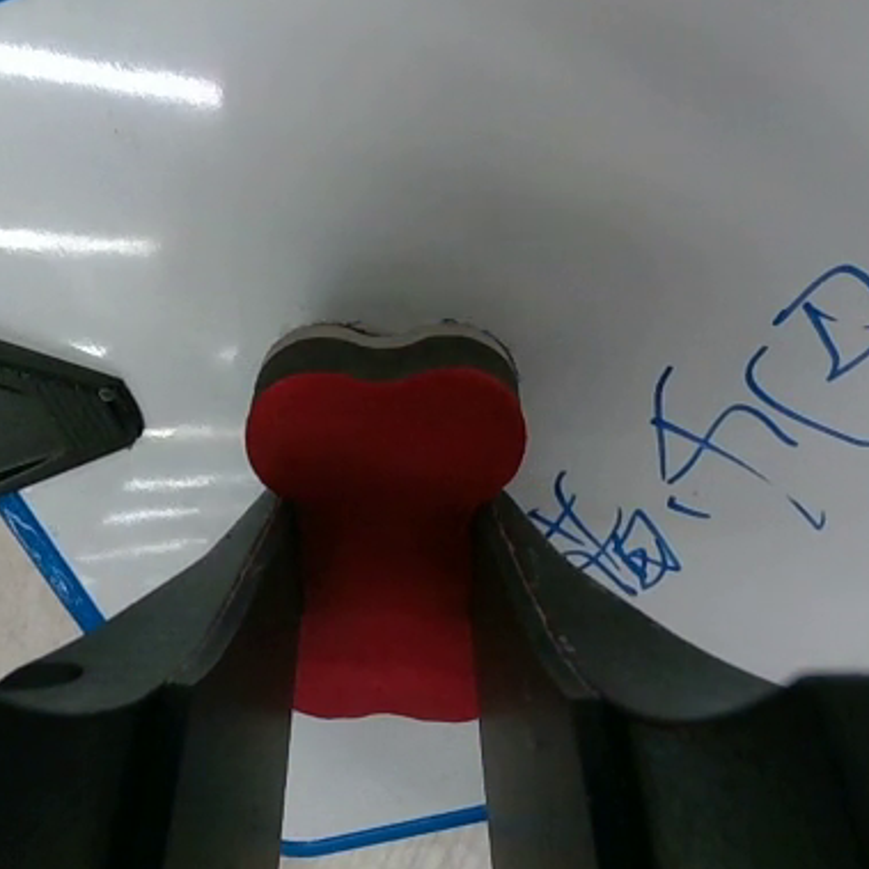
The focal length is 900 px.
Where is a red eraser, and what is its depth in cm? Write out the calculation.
Pixel: (386, 441)
Edge pixels: (380, 713), (388, 337)
Apparent span = √((388 − 380)² + (713 − 337)²) = 376 px
True span ≈ 5.9 cm
Distance from the camera = focal length × true span ÷ apparent span = 900 × 5.9 ÷ 376 = 14.1 cm
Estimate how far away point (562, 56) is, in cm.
14.4
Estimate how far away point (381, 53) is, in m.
0.142
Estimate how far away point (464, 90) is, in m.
0.146
